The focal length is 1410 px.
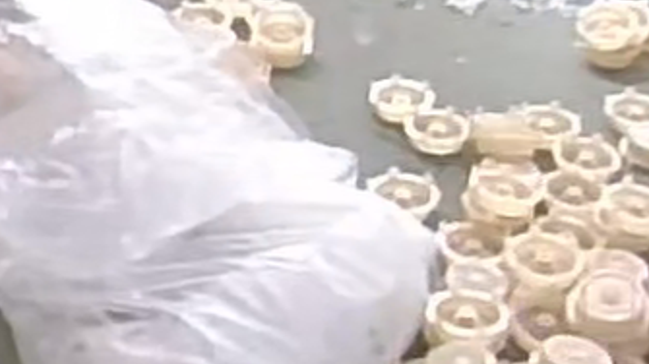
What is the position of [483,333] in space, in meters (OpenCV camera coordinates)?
(0.103, 0.098, 0.921)

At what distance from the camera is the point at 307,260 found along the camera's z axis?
87.1 centimetres

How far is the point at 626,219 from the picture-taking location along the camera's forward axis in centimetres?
105.4

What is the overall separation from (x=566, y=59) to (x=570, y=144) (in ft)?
0.535

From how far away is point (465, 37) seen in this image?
4.365 ft

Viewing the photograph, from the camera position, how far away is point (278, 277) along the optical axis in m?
0.860

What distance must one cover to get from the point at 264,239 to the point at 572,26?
0.560m

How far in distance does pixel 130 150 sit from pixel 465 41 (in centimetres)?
53.4

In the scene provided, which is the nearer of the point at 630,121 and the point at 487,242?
the point at 487,242

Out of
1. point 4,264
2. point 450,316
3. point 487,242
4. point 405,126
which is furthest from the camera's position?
point 405,126

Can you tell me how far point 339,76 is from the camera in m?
1.247

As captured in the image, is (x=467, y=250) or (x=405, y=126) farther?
(x=405, y=126)

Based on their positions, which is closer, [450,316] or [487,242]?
[450,316]

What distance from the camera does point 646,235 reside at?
103.5cm

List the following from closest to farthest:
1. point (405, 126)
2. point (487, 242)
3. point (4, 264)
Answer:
point (4, 264)
point (487, 242)
point (405, 126)

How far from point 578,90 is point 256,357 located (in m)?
0.535

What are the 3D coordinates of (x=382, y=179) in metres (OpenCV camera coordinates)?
(0.046, -0.002, 1.111)

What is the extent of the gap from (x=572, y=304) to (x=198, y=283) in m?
0.265

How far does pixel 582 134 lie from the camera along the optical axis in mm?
1174

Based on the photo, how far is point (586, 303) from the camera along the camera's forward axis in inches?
36.89

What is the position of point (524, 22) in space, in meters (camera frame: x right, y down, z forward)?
(0.193, -0.155, 1.368)

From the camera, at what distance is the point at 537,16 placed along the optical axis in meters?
1.376

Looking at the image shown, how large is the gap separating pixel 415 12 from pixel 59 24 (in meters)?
0.515
